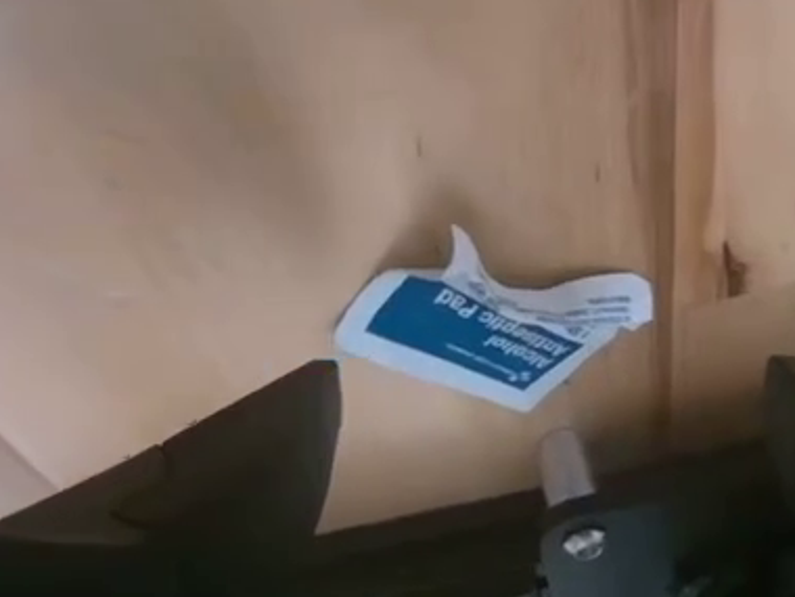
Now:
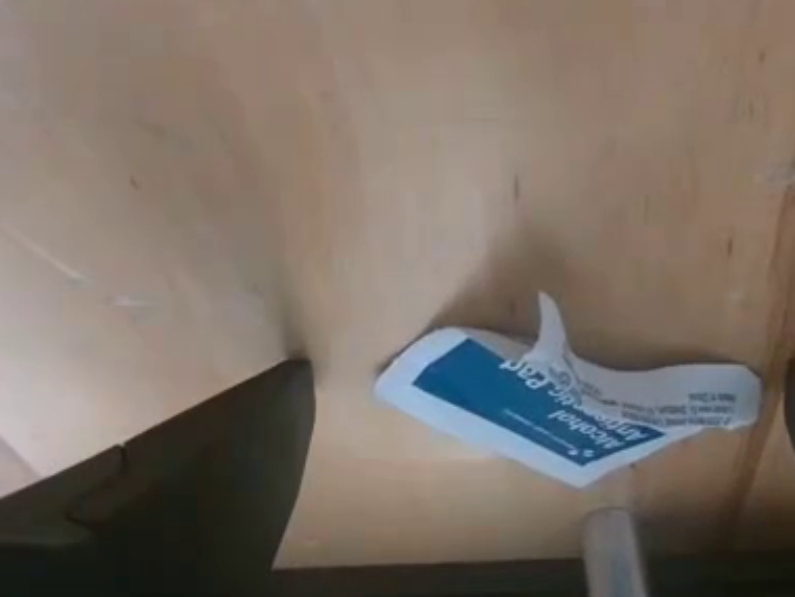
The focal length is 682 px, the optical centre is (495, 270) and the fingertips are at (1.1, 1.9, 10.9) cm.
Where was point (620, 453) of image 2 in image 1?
[552, 371]
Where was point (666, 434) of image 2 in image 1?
[585, 345]
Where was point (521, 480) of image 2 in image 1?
[476, 414]
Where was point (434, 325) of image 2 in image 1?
[373, 275]
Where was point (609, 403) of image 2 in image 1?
[524, 311]
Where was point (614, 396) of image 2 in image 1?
[527, 306]
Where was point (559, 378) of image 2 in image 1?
[479, 294]
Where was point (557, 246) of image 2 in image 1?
[462, 191]
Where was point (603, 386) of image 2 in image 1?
[518, 299]
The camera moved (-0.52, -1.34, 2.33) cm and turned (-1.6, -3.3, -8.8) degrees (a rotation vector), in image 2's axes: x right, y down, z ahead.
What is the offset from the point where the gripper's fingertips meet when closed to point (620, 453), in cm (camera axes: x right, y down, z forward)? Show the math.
Same point in image 1: (552, 371)
Lens distortion: small
Without the rotation = (552, 371) rotated by (1.6, 3.3, 8.8) degrees = (577, 363)
Disparity in y = 363 - 453 = -90 px
Pixels from centre = 363 - 270 = 93 px
Depth = (focal length × move down - pixels from centre × move ahead) / disparity = (682 × (-1.34) - 93 × 2.33) / (-90) = (-913.88 - 216.69) / (-90) = -1130.57 / (-90) = 12.6 cm
Right of the camera = (x - centre x) × depth / focal length = (620 - 495) × 12.6 / 682 = 2.3 cm
Down from the camera = (y - centre y) × depth / focal length = (453 - 270) × 12.6 / 682 = 3.4 cm
Offset = (right, down, depth) - fingertips = (2.3, 3.4, 12.6) - (1.1, 1.9, 10.9) = (1.2, 1.5, 1.7) cm
Between the fingers? no
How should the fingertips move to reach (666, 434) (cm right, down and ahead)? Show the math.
Same point in image 1: (585, 345)
Lens distortion: small
Without the rotation = (585, 345) rotated by (1.6, 3.3, 8.8) degrees = (614, 342)
Disparity in y = 342 - 434 = -92 px
Pixels from centre = 342 - 270 = 72 px
Depth = (focal length × move down - pixels from centre × move ahead) / disparity = (682 × (-1.34) - 72 × 2.33) / (-92) = (-913.88 - 167.76) / (-92) = -1081.64 / (-92) = 11.8 cm
Right of the camera = (x - centre x) × depth / focal length = (666 - 495) × 11.8 / 682 = 3.0 cm
Down from the camera = (y - centre y) × depth / focal length = (434 - 270) × 11.8 / 682 = 2.8 cm
Offset = (right, down, depth) - fingertips = (3.0, 2.8, 11.8) - (1.1, 1.9, 10.9) = (1.9, 0.9, 0.9) cm
Between the fingers? maybe
